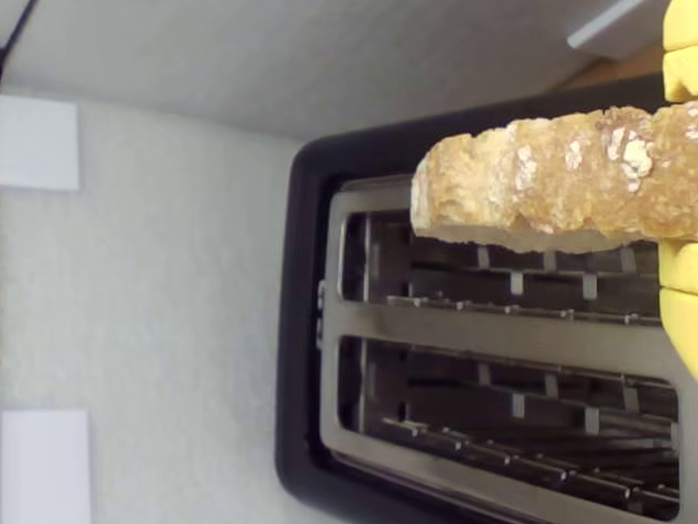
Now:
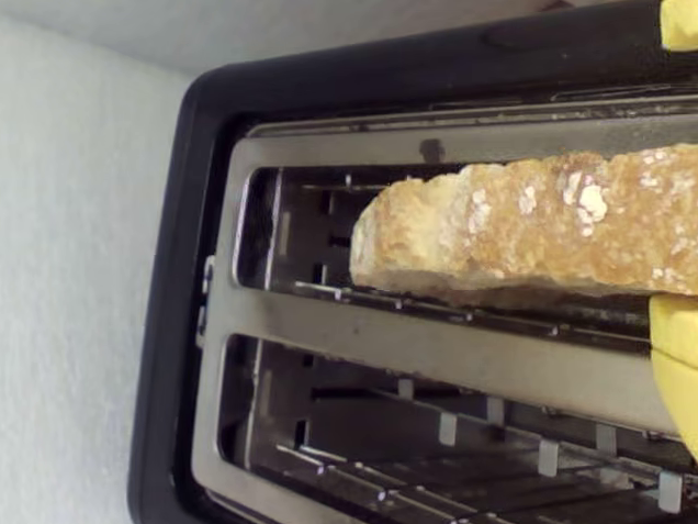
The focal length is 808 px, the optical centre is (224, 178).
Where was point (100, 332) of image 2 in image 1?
[244, 344]
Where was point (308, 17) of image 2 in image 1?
[390, 85]
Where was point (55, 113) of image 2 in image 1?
[197, 178]
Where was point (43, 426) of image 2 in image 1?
[207, 416]
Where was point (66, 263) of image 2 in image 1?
[214, 292]
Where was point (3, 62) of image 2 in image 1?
[157, 143]
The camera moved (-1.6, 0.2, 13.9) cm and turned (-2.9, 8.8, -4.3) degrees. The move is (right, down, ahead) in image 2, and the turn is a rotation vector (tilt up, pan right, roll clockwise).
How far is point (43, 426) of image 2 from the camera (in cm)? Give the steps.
Same point in image 1: (207, 416)
Lens distortion: small
Without the rotation = (207, 416) rotated by (2.9, -8.8, 4.3) degrees = (66, 369)
Disparity in y = 369 - 426 = -57 px
Pixels from centre = 369 - 178 = 191 px
Depth = (focal length × move down - pixels from centre × move ahead) / disparity = (808 × 0.2 - 191 × 13.9) / (-57) = (161.6 - 2654.9) / (-57) = -2493.3 / (-57) = 43.7 cm
